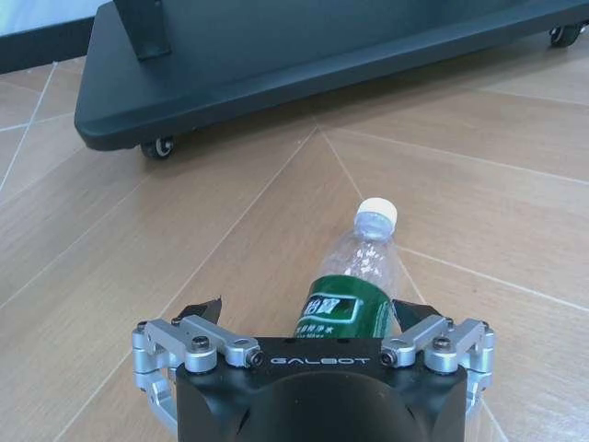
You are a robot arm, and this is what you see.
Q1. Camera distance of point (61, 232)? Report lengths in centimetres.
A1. 37.4 centimetres.

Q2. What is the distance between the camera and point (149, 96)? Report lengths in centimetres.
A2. That's 36.5 centimetres.

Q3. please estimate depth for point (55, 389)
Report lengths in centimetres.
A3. Roughly 26.3 centimetres from the viewpoint.

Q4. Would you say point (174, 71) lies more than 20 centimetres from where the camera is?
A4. yes

